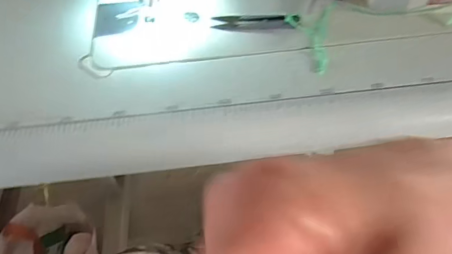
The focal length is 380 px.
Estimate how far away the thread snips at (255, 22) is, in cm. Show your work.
Opposite edges: (211, 26), (298, 24)
Real size ≈ 9.8 cm
Apparent size = √((298 - 211)² + (26 - 24)²) = 87 px
Depth = focal length × real size / apparent size = 380 × 9.8 / 87 = 42.8 cm
